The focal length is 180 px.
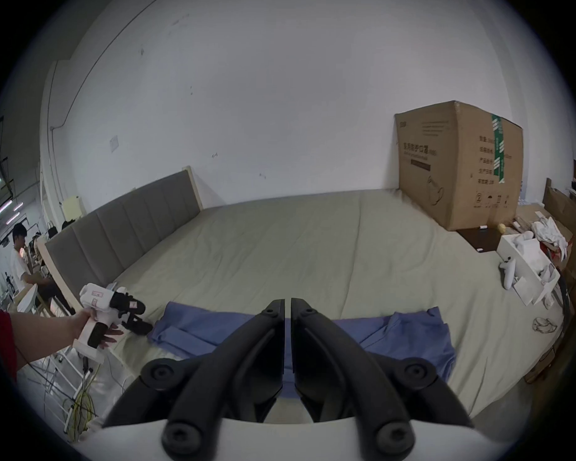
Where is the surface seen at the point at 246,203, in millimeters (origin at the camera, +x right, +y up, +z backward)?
(-294, 193, -1221)

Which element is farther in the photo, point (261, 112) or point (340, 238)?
point (261, 112)

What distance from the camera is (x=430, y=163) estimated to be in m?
0.58

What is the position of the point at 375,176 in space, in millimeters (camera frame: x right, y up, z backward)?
(570, 348, -1028)

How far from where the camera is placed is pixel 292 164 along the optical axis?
43.01 inches

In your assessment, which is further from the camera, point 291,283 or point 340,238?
point 340,238

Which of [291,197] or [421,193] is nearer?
[421,193]

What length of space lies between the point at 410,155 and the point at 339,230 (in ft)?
2.11

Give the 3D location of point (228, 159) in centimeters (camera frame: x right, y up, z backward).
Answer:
(-42.2, 49.8, -114.0)

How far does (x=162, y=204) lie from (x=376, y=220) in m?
1.20

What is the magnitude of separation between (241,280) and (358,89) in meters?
1.18

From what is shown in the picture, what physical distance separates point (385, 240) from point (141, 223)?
117.7cm

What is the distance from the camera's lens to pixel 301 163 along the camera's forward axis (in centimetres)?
107.7

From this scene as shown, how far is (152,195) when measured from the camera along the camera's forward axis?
85.4 centimetres

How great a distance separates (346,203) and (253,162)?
26.39 inches

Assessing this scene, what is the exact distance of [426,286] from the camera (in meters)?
0.34

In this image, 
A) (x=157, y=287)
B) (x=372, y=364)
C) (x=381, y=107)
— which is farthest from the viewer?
(x=381, y=107)

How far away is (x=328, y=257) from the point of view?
1.725 ft

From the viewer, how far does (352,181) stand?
107.1 centimetres

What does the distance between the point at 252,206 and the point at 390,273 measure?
88.8 cm

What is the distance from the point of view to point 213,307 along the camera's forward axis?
1.335ft

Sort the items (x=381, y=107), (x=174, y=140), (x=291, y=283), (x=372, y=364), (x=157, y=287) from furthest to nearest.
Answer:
(x=174, y=140)
(x=381, y=107)
(x=157, y=287)
(x=291, y=283)
(x=372, y=364)

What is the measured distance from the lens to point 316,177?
1.10 m
